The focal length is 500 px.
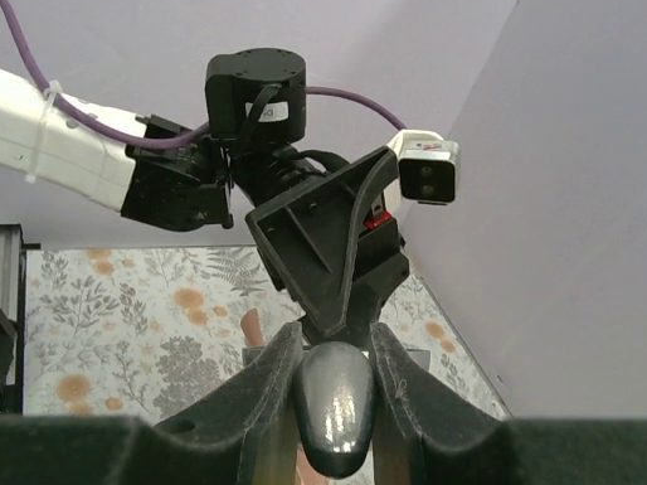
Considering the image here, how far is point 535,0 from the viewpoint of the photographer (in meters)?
0.811

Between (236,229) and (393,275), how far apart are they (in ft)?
2.092

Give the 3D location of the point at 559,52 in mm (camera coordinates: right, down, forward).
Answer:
(370, -297, 772)

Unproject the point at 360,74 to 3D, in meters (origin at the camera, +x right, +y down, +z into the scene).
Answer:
(0.062, -0.277, 0.834)

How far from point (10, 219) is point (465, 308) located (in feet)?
2.638

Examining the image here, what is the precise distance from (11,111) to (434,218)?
82.3cm

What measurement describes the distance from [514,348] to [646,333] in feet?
0.765

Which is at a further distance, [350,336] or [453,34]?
[453,34]

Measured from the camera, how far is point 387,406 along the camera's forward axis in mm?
86

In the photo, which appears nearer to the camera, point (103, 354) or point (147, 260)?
point (103, 354)

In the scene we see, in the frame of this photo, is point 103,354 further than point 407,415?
Yes

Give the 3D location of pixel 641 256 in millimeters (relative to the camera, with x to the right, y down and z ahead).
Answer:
(439, 19, 661)

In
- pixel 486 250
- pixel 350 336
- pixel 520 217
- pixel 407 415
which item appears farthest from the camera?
pixel 486 250

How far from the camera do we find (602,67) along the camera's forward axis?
0.711 meters

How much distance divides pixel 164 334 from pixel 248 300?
15.7 centimetres

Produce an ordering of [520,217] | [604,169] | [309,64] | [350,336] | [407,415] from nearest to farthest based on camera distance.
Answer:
[407,415]
[350,336]
[604,169]
[309,64]
[520,217]

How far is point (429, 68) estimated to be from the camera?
87.2 centimetres

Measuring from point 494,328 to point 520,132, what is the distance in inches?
13.71

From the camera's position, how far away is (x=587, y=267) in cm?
73.1

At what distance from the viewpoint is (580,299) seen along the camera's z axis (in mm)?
739

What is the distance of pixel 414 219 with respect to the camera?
1089 millimetres

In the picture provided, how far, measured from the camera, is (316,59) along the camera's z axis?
78.9cm

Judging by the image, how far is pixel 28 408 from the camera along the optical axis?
0.597m
